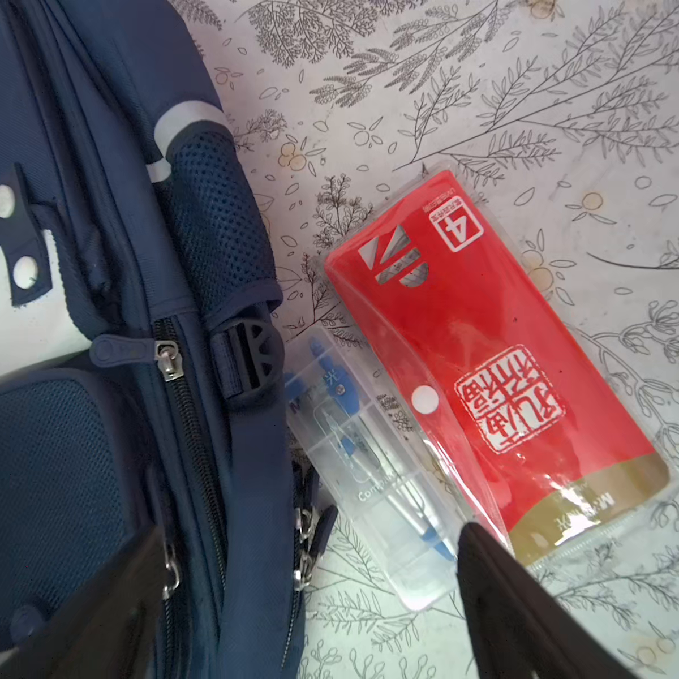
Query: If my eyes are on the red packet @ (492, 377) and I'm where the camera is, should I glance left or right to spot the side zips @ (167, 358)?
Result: left
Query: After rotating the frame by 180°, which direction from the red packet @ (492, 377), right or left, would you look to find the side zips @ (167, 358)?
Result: right
